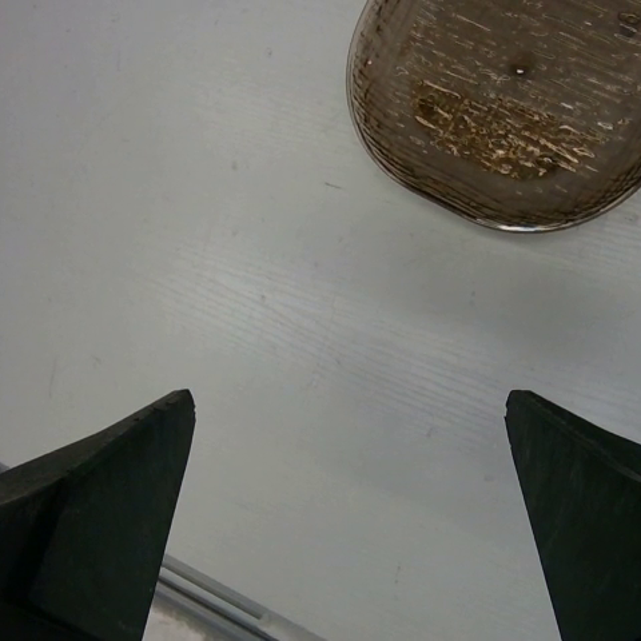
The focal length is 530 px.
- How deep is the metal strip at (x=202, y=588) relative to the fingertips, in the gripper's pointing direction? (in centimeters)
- 2.2 cm.
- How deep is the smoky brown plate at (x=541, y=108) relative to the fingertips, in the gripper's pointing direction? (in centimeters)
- 14.1 cm.
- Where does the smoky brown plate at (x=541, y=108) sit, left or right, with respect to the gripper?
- Right.
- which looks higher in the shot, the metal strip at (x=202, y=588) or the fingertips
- The fingertips.
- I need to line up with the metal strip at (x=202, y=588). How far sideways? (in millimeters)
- Left by 101 mm.
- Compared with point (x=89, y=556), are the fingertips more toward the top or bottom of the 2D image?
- Top.
